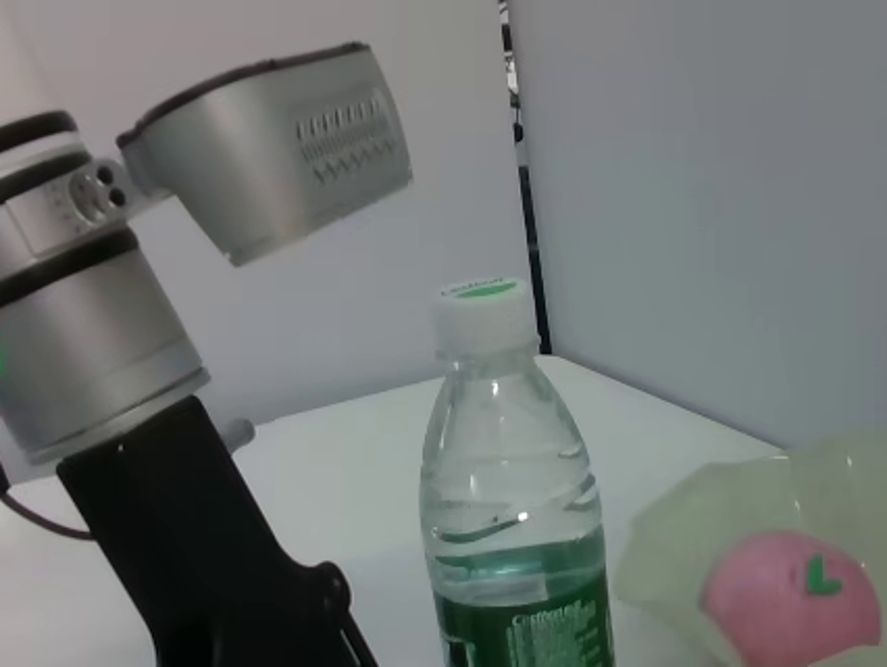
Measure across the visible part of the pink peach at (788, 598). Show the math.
True size ≈ 5.9 cm
Endpoints: (713, 621), (864, 575)
Apparent size = √((864 − 713)² + (621 − 575)²) = 158 px
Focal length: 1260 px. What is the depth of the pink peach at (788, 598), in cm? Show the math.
Depth = focal length × true size ÷ apparent size = 1260 × 5.9 ÷ 158 = 47.1 cm
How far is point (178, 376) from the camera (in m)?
0.352
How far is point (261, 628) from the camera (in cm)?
37.7
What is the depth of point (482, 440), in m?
0.393
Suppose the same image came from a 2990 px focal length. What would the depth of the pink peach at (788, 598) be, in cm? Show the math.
Depth = focal length × true size ÷ apparent size = 2990 × 5.9 ÷ 158 = 111.7 cm
